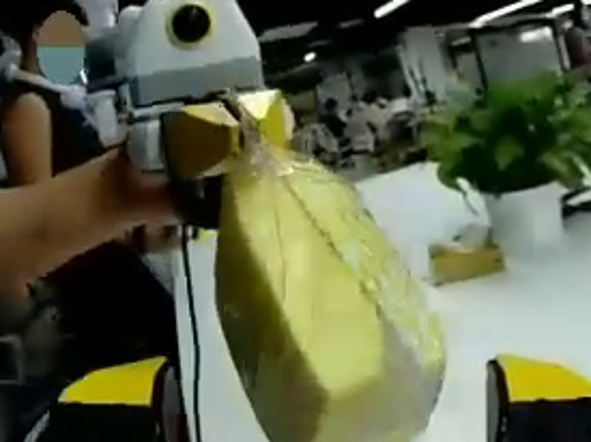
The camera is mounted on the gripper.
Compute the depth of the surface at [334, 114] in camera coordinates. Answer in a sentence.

The surface at [334, 114] appears at a camera distance of 557.7 cm.

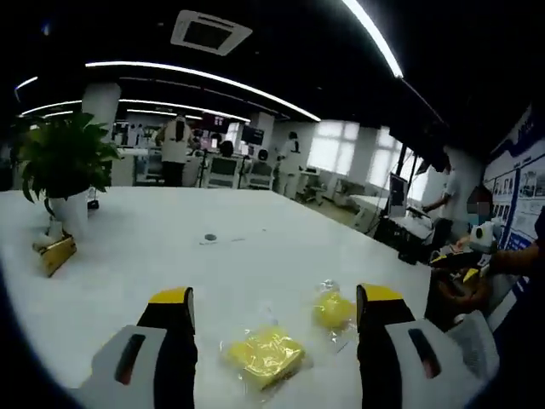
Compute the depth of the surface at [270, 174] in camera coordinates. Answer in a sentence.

The surface at [270, 174] appears at a camera distance of 336.2 cm.

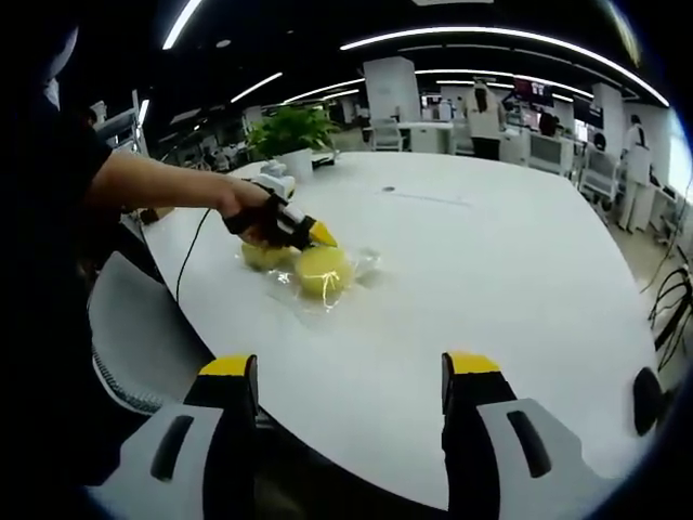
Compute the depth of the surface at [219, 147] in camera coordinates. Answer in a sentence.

The surface at [219, 147] appears at a camera distance of 443.5 cm.

